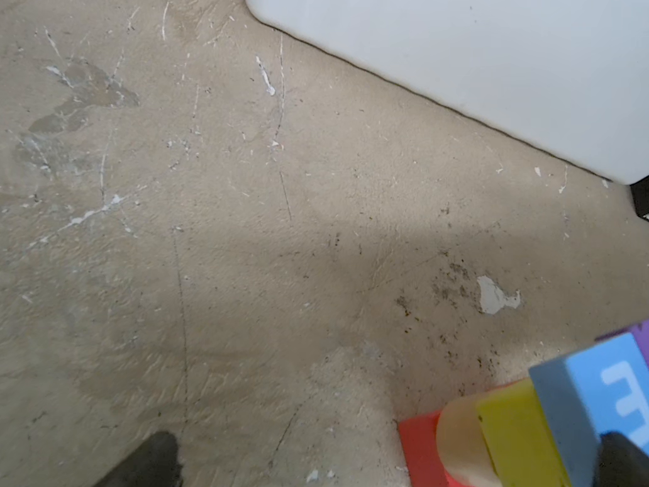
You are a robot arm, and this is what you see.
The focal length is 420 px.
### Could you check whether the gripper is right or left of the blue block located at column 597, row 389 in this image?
left

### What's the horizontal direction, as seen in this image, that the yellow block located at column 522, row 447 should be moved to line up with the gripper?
left

